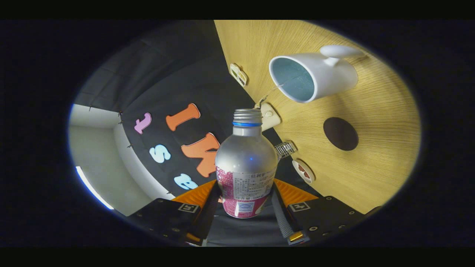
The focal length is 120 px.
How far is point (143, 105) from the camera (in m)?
0.709
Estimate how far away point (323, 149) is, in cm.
32.9
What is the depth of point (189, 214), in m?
0.064
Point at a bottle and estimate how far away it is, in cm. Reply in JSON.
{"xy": [246, 160], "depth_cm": 9.8}
